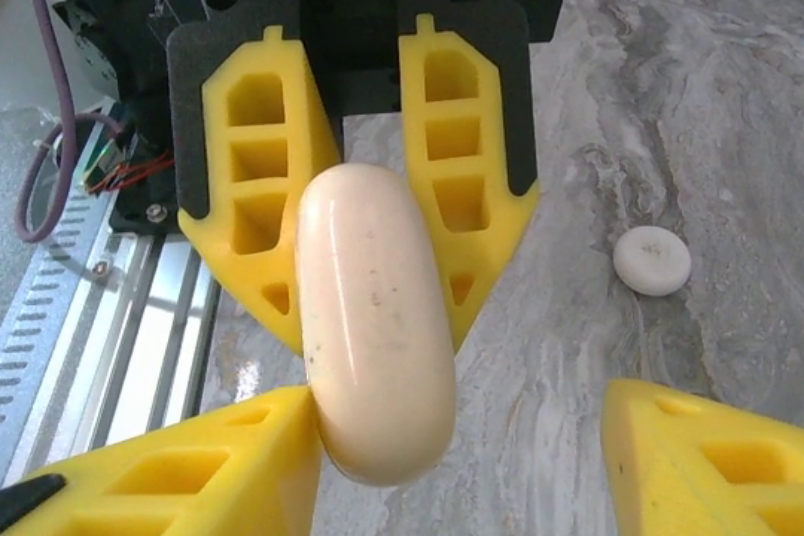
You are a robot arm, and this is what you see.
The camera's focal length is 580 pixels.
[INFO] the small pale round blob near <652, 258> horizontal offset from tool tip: 126mm to the right
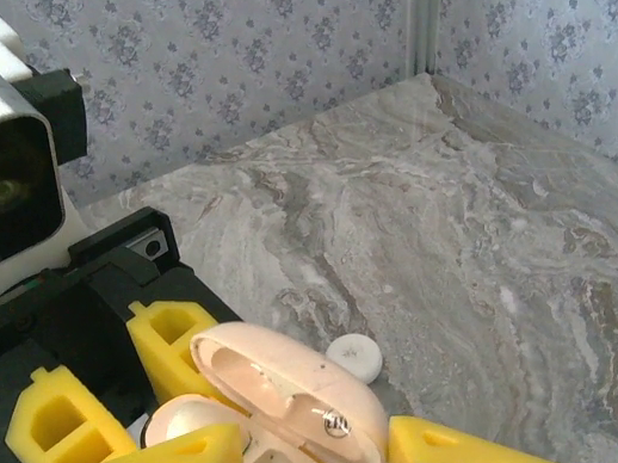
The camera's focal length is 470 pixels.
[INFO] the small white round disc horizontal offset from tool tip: 41mm to the right
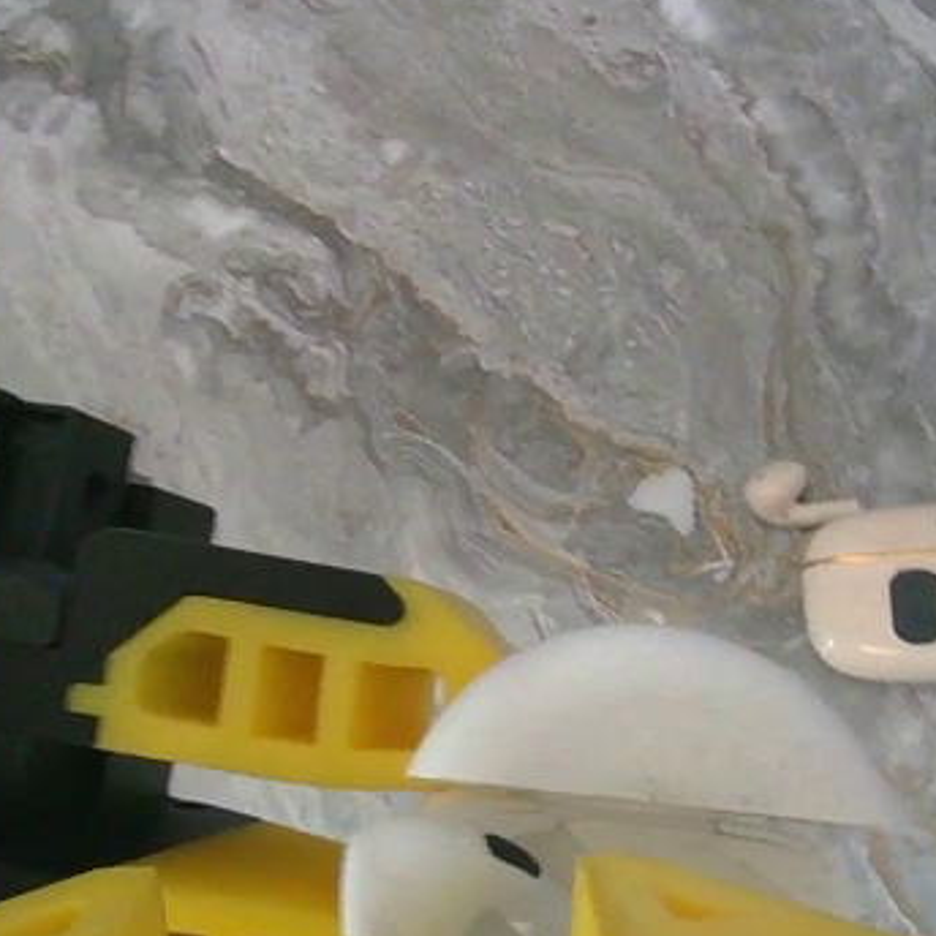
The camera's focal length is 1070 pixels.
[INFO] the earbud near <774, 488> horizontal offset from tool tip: 117mm to the right
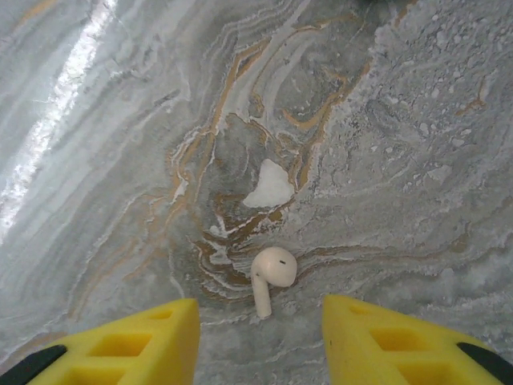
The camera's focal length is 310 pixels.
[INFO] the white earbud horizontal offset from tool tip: 6mm to the right
